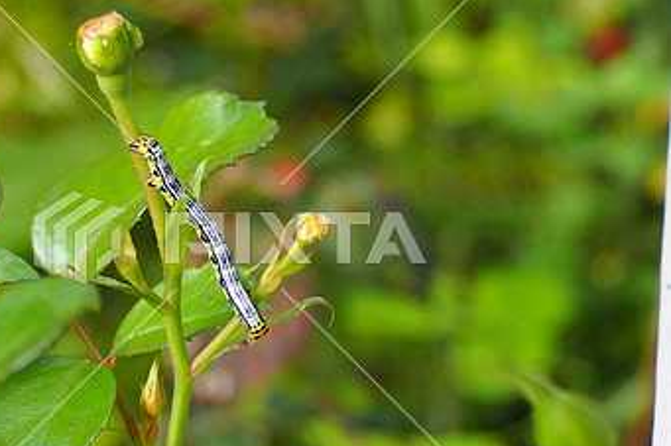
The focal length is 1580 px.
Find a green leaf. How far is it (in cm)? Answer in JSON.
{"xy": [119, 187], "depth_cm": 28.6}
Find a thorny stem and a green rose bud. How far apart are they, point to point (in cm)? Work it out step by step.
Thorny stem: pixel (176, 344), depth ≈ 25.8 cm
Green rose bud: pixel (107, 44), depth ≈ 26.2 cm
Offset across the image ≈ 5.1 cm
Depth offset = 26.2 - 25.8 = 0.4 cm
Straight-line distance = √(offset across the image² + depth offset²) = √(5.1² + 0.4²) = 5.1 cm
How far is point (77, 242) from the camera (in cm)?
28.4
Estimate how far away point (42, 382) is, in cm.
26.7
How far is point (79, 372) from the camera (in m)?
0.268
